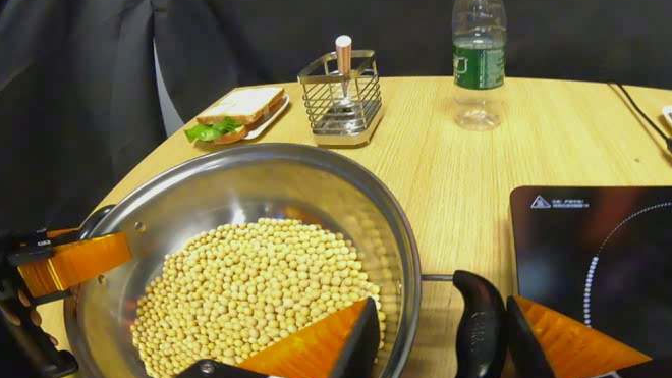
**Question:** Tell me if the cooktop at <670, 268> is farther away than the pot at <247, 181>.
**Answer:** no

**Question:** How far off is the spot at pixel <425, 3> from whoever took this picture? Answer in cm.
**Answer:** 52 cm

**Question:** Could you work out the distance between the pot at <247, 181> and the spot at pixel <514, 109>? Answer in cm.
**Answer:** 37 cm

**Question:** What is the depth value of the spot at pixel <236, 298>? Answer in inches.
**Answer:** 9 in

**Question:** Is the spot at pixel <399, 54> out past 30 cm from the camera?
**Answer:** yes

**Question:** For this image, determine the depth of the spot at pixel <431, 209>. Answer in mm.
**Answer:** 287 mm

